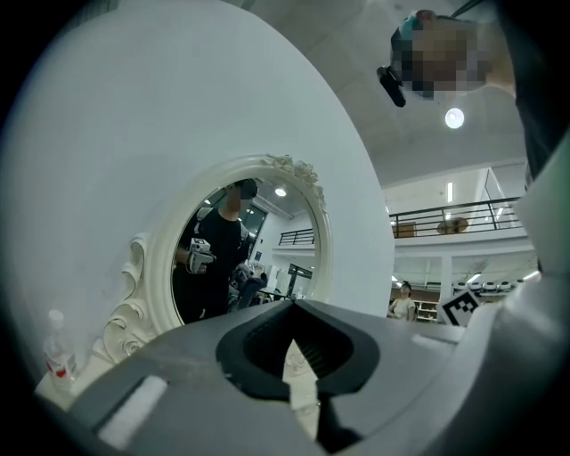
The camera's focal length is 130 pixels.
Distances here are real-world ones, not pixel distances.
Prompt: Now find how far the point at 388,142 is from the point at 370,319.
Response: Roughly 4.595m.

Prompt: Camera-wise, the point at 232,180 or the point at 352,133, which is closer?
Response: The closer one is the point at 232,180.

Prompt: Find which of the point at 350,232 and the point at 187,150 lies farther from the camera.
Response: Farther: the point at 350,232

Prompt: Depth estimate for the point at 370,319, please.
Response: Roughly 0.067m from the viewpoint.

Prompt: Find the depth of the point at 388,142.
Response: I'd estimate 2.805m.

